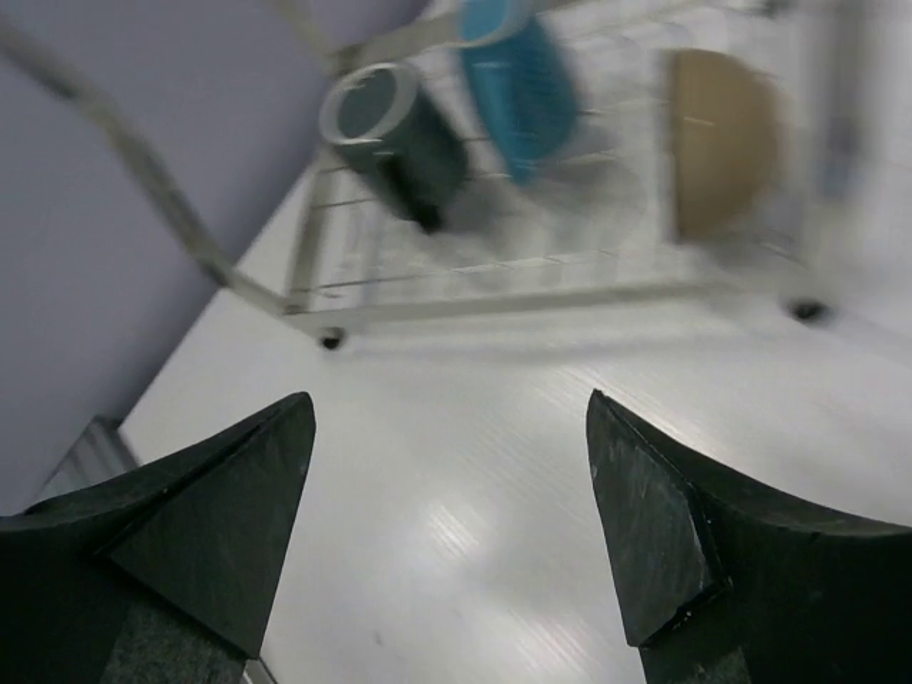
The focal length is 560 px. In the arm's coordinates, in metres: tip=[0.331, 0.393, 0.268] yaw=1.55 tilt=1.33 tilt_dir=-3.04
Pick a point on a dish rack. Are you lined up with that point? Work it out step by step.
Dish rack: pixel (570, 299)
Where the gripper would land, going straight down: (634, 517)
Gap right in the image ≈ -0.022 m
Gap up in the image ≈ 0.145 m
Image right, in the arm's axes = (cos(yaw), sin(yaw)) = (cos(1.55), sin(1.55)) = (0.021, 1.000)
Image up, in the arm's axes = (-sin(yaw), cos(yaw)) = (-1.000, 0.021)
Move = gap right · image right + gap up · image up = -0.022 · (0.021, 1.000) + 0.145 · (-1.000, 0.021) = (-0.145, -0.019) m
New position = tip + move = (0.331, 0.393) + (-0.145, -0.019) = (0.186, 0.374) m
Length of the move = √((-0.145)² + (-0.019)²) = 0.146 m
Lined up (within 0.02 m)? 0.146 ≥ 0.02, so no
